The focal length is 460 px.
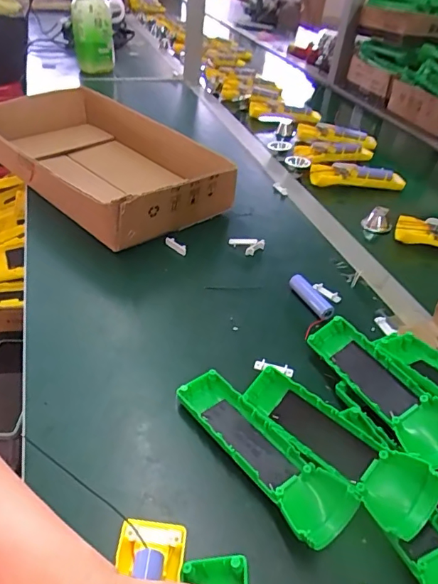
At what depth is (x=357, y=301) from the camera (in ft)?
1.82

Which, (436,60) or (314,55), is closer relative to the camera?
(436,60)

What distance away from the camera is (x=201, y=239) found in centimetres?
62.8

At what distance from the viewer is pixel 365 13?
129.0 centimetres

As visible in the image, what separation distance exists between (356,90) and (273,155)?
0.65 metres

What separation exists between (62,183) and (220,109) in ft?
2.11

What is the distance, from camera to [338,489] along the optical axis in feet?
1.10

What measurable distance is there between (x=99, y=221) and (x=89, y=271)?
0.07 meters

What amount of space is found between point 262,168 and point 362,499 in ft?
2.11

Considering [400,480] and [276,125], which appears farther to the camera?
[276,125]

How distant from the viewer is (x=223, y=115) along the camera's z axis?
42.86 inches

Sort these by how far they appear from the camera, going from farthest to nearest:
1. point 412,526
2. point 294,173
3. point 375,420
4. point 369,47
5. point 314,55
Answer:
point 314,55
point 369,47
point 294,173
point 375,420
point 412,526

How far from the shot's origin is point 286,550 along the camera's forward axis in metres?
0.32

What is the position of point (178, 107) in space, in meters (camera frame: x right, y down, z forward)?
(-0.103, -0.471, 1.185)

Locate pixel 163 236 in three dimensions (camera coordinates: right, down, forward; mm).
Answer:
(-73, -73, 611)

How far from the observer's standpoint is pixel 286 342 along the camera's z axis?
1.576 ft

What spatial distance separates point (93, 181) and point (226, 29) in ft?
7.06

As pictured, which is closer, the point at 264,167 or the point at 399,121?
the point at 264,167

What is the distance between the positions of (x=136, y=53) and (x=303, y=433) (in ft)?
4.85

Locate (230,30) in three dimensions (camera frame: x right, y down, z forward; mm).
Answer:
(57, -1362, 2418)

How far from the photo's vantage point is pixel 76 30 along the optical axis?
3.903 feet

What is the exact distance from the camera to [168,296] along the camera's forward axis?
1.754ft

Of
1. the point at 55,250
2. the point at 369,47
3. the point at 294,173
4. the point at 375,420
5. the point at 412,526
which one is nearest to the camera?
the point at 412,526
